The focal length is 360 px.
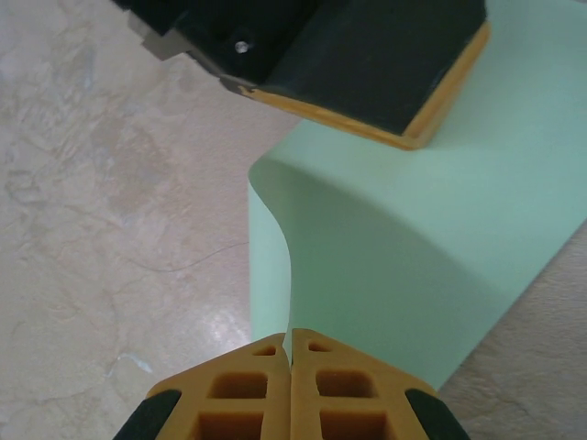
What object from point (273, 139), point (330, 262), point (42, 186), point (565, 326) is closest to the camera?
point (565, 326)

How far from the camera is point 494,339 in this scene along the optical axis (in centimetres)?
10.6

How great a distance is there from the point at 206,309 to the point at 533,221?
0.121 metres

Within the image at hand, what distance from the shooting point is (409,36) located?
0.261ft

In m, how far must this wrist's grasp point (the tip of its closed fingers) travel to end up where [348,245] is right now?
0.048

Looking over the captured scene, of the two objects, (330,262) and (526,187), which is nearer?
(526,187)

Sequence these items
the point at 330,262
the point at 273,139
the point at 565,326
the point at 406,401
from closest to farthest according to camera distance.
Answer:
the point at 406,401 → the point at 565,326 → the point at 330,262 → the point at 273,139

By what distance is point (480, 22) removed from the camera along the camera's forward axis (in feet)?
0.285

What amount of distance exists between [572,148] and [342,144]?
7.3cm

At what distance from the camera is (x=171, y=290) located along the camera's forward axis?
0.519 ft

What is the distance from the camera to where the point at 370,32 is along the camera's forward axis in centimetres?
7.5

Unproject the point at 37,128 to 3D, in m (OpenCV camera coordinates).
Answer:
(-0.166, -0.058, 0.233)

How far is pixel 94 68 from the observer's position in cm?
22.1

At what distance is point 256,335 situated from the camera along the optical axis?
13.7cm

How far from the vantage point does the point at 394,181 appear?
12.8 centimetres

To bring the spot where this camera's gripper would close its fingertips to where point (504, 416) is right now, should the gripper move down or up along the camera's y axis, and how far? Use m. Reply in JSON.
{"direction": "down", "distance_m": 0.022}

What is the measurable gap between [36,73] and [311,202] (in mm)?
233

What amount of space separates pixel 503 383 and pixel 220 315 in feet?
0.326

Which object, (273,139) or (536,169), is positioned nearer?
(536,169)

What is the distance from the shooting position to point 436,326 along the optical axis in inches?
4.44

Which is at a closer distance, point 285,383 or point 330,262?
point 285,383

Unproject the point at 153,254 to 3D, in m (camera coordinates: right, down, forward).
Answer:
(-0.064, 0.017, 0.167)

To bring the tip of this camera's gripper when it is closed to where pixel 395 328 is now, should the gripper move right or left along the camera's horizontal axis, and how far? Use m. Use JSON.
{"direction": "right", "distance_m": 0.033}

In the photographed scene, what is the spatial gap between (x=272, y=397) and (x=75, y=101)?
0.230 metres

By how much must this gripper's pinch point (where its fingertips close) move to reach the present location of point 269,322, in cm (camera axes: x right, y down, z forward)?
(-0.9, 0.6, 4.2)

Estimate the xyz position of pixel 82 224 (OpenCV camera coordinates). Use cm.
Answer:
(-11.3, 0.3, 19.3)

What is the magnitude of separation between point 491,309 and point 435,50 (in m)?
0.075
